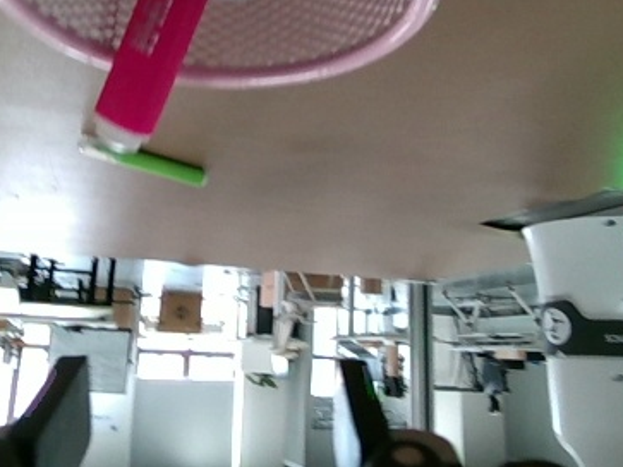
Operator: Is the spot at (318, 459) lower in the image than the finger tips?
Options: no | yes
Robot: yes
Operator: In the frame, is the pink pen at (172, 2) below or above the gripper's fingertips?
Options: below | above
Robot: above
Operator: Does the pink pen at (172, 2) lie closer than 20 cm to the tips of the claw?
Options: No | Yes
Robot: Yes
